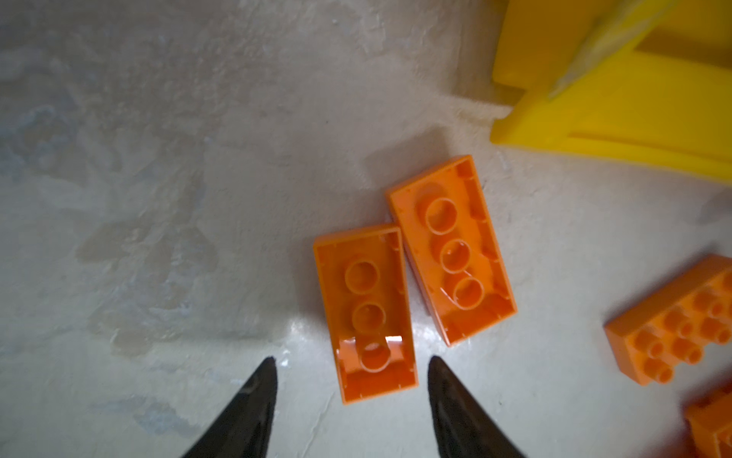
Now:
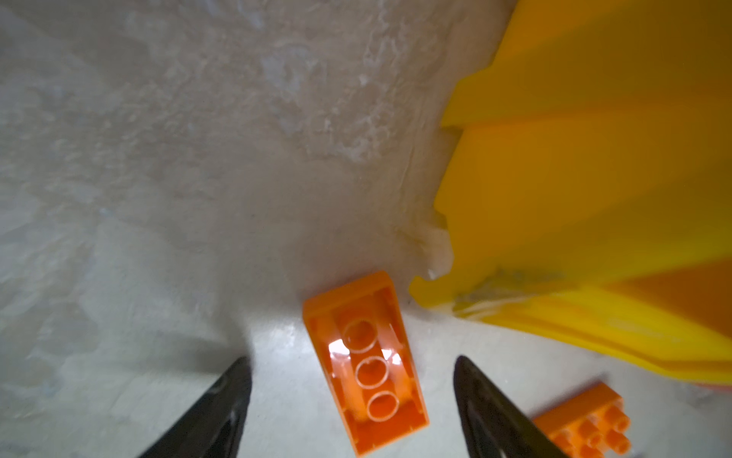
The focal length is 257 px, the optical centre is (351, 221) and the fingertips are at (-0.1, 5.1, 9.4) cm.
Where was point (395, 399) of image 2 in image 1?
[480, 287]
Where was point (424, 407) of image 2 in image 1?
[511, 293]
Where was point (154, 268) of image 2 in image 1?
[252, 186]
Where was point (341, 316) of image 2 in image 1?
[421, 200]
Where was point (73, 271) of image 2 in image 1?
[190, 199]
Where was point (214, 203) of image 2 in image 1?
[292, 116]
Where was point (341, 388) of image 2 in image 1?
[428, 275]
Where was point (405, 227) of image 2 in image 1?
[466, 109]
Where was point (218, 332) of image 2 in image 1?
[312, 239]
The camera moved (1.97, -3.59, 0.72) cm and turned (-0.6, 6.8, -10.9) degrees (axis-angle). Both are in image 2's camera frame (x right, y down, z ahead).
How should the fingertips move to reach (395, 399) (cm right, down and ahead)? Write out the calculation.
Same point in image 1: (480, 287)
Lens distortion: small
Without the rotation = (480, 287) rotated by (0.6, -6.8, 10.9) degrees = (430, 300)
Disparity in y = 300 - 399 = -99 px
Pixels from centre = 300 - 221 = 79 px
Depth = (focal length × move down - pixels from centre × move ahead) / disparity = (257 × (-3.59) - 79 × 0.72) / (-99) = (-922.63 - 56.88) / (-99) = -979.51 / (-99) = 9.9 cm
Right of the camera ≈ 1.7 cm
Down from the camera ≈ 6.4 cm
Offset = (right, down, depth) - fingertips = (1.7, 6.4, 9.9) - (-0.1, 5.1, 9.4) = (1.8, 1.3, 0.5) cm
If I closed now, would that point be between the fingertips? maybe
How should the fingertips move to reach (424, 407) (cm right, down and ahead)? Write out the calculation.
Same point in image 1: (511, 293)
Lens distortion: small
Without the rotation = (511, 293) rotated by (0.6, -6.8, 10.9) degrees = (456, 310)
Disparity in y = 310 - 407 = -97 px
Pixels from centre = 310 - 221 = 89 px
Depth = (focal length × move down - pixels from centre × move ahead) / disparity = (257 × (-3.59) - 89 × 0.72) / (-97) = (-922.63 - 64.08) / (-97) = -986.71 / (-97) = 10.2 cm
Right of the camera ≈ 2.9 cm
Down from the camera ≈ 7.0 cm
Offset = (right, down, depth) - fingertips = (2.9, 7.0, 10.2) - (-0.1, 5.1, 9.4) = (3.0, 1.9, 0.8) cm
If I closed now, would that point be between the fingertips? no
